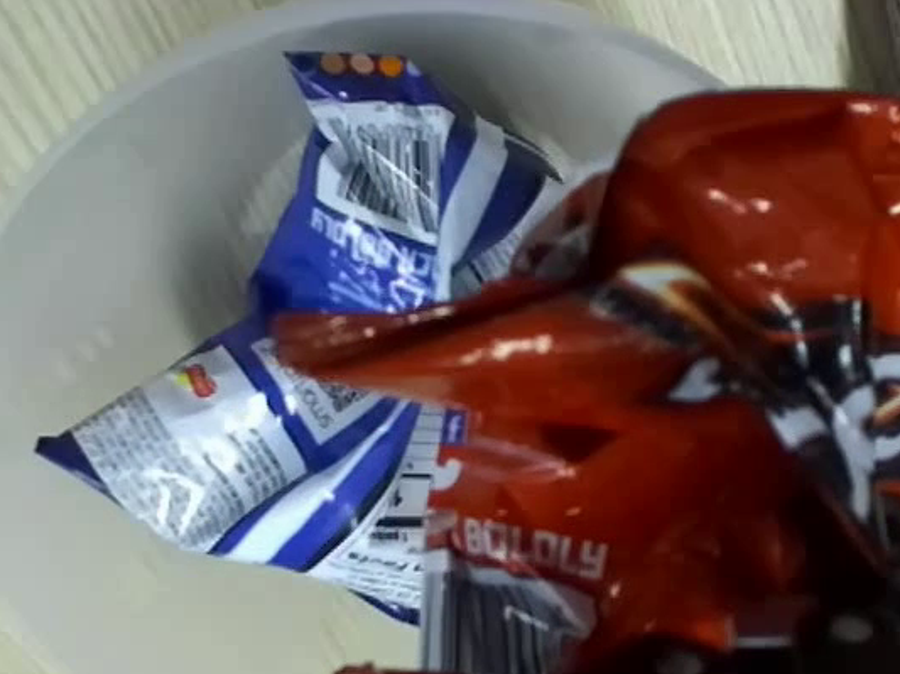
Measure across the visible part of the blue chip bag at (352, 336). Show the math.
True size ≈ 11.8 cm
Opposite edges: (212, 553), (490, 124)
Size in pixels = √((490 − 212)² + (553 − 124)²) = 511 px
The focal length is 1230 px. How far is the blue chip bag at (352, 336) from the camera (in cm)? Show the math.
Distance = focal length × true size ÷ size in pixels = 1230 × 11.8 ÷ 511 = 28.4 cm
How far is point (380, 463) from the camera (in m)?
0.28
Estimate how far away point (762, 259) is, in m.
0.14
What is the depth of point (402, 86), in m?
0.27
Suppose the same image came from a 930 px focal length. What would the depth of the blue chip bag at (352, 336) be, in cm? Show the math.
Distance = focal length × true size ÷ size in pixels = 930 × 11.8 ÷ 511 = 21.5 cm
